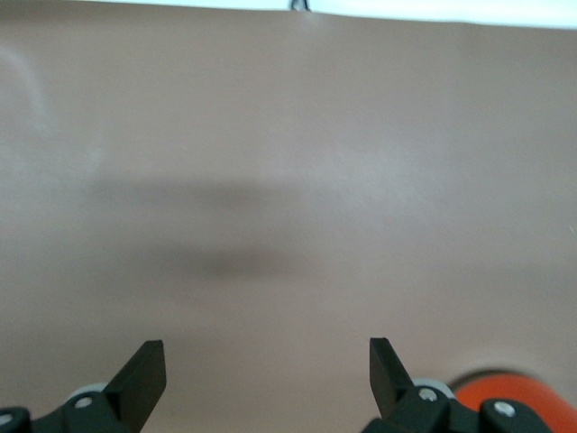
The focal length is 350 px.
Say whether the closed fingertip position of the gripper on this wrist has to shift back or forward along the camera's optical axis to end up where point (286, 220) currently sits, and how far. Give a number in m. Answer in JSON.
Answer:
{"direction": "forward", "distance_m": 0.267}

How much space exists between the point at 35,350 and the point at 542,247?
659 millimetres

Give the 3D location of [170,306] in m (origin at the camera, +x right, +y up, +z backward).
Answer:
(-0.153, -0.113, -0.443)

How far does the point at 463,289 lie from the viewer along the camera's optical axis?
1.421 ft

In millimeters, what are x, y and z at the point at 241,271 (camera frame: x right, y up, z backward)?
(-62, -68, -437)

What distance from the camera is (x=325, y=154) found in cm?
42.3

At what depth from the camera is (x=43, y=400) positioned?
457mm

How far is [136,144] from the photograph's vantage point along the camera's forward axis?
1.399 ft

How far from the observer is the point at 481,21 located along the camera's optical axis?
1.334 ft

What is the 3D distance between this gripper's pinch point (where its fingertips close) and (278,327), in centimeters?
29.0

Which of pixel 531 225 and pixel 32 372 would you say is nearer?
pixel 531 225

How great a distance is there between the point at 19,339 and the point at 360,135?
1.668 ft

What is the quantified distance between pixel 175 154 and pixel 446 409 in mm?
400

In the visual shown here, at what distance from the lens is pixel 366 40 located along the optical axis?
0.41m

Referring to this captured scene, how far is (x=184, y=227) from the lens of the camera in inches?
17.08

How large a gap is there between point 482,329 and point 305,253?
0.804 ft

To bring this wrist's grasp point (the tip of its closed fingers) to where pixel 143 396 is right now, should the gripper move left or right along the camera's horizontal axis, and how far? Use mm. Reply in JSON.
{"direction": "left", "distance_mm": 44}

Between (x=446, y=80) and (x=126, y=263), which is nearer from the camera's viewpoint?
(x=446, y=80)

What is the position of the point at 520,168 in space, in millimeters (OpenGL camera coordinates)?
(279, 60, -419)

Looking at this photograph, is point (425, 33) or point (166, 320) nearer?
point (425, 33)

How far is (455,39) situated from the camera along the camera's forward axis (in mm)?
408

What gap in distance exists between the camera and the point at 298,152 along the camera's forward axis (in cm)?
42.3

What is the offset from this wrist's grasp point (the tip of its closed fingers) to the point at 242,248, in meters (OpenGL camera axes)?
(-0.050, 0.022, -0.271)

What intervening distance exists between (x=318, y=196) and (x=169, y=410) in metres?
0.34

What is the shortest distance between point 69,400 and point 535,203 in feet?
1.61
